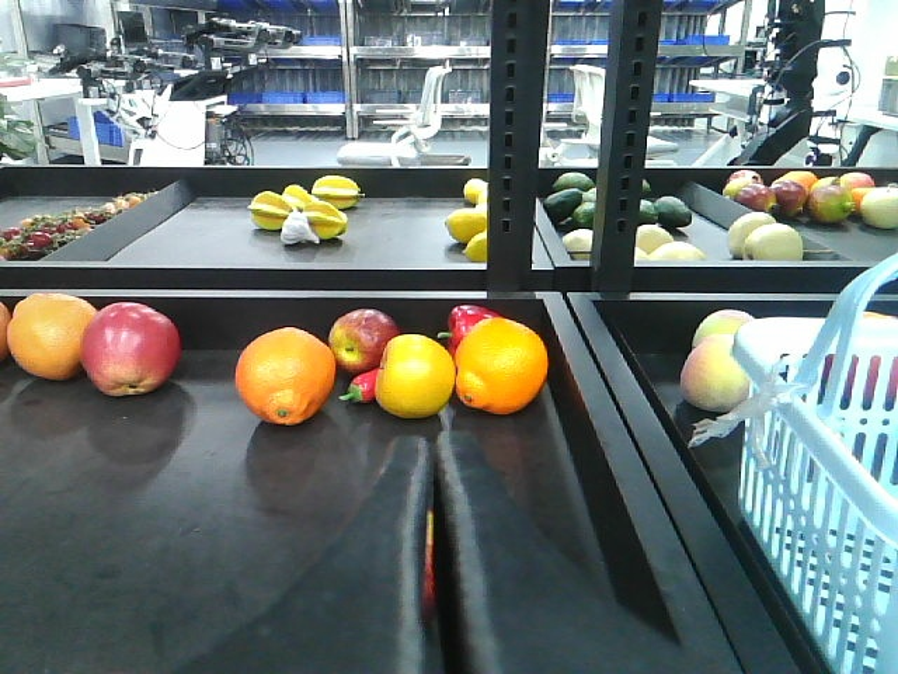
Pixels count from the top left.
How far should the jaws open to grab the yellow fruit at x=414, y=375?
a. 0.155 m
b. 0.074 m
b. 0.074 m

Tell me the distance from the viewpoint to the yellow fruit at x=414, y=375.
a. 0.139 m
b. 0.302 m
c. 0.657 m
d. 0.064 m
c. 0.657 m

